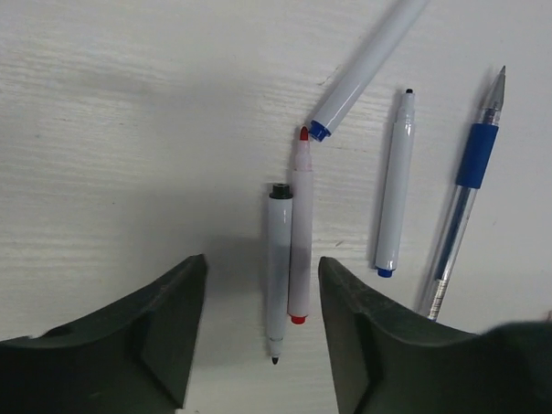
1. How far does the TCP still need to travel forward to reach the level of the blue pen at pixel 483,132?
Estimated 5 cm.
2. In the direction the fingers point, how far is the thin white pen at pixel 404,128 ahead of the jaws?
5 cm more.
3. How far left/right must the TCP travel to sit in line with the thin white pen at pixel 404,128?
Around 6 cm right.
4. The small black cap at pixel 280,192: still ahead of the fingertips after they advance 0.87 cm in the direction they face? Return a boolean.
True
5. For alignment with the blue pen at pixel 483,132, is a rightward move of the end effector required? Return a boolean.
True
